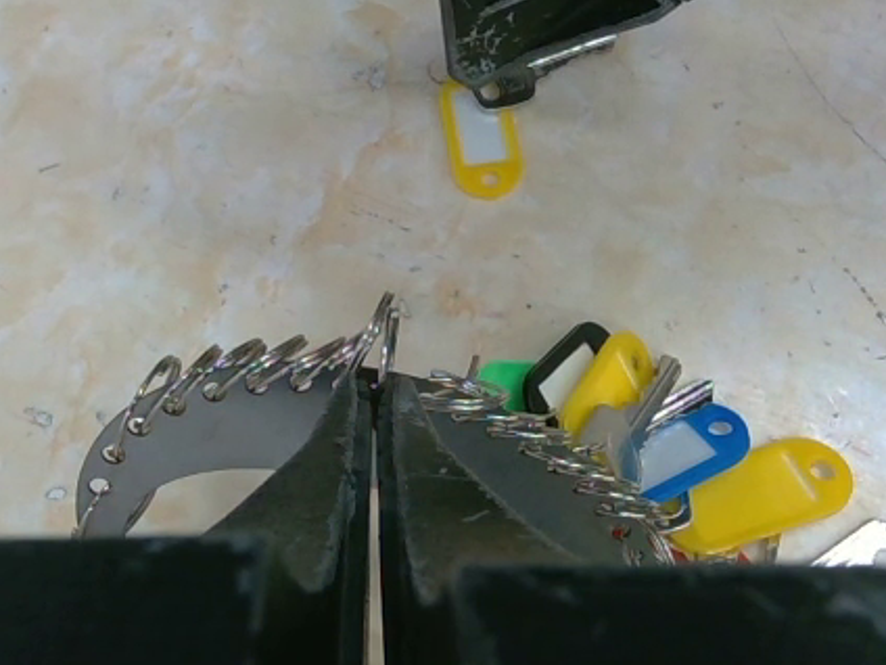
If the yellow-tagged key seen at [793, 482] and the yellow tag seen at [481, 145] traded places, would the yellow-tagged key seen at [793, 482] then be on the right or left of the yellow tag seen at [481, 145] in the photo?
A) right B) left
B
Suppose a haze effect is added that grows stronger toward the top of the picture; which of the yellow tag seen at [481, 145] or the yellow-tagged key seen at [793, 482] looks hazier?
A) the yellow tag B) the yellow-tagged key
A
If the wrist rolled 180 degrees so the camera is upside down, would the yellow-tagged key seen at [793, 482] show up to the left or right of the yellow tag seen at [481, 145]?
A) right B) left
B
